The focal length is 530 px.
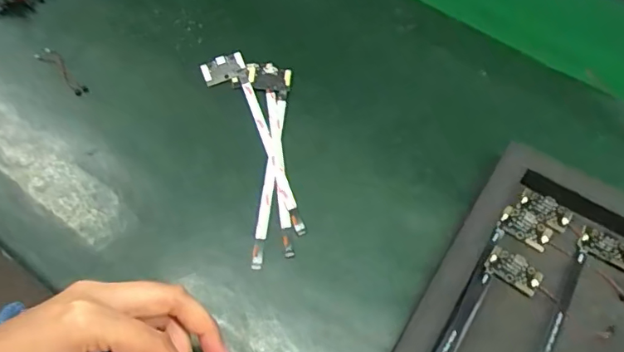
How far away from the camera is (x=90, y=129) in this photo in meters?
0.442

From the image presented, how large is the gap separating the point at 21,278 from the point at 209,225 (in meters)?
0.140

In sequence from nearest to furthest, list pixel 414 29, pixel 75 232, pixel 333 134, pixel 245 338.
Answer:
1. pixel 245 338
2. pixel 75 232
3. pixel 333 134
4. pixel 414 29

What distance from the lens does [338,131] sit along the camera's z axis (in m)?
0.444

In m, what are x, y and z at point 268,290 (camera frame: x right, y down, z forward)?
(-0.031, 0.082, 0.377)

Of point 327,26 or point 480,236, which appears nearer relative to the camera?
point 480,236

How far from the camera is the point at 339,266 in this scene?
0.386m

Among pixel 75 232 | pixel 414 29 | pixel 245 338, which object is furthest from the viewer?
pixel 414 29

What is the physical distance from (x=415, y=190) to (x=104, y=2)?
334mm

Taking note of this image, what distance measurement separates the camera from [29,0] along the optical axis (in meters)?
0.483

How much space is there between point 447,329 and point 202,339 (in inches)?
5.94

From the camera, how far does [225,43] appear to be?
47.3cm

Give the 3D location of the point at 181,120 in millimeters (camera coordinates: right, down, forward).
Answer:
(-109, -46, 443)

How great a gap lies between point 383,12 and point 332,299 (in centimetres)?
27.3

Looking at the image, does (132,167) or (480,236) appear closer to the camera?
(480,236)

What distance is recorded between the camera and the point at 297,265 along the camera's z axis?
1.261ft

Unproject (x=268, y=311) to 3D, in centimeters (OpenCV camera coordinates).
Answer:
(-3.1, 9.5, 37.1)

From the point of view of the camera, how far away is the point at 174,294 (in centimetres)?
29.0

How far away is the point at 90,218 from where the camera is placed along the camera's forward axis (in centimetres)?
40.5

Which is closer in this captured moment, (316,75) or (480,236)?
(480,236)

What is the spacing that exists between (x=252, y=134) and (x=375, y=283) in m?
0.152

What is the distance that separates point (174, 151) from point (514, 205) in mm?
268

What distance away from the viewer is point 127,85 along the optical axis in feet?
1.492
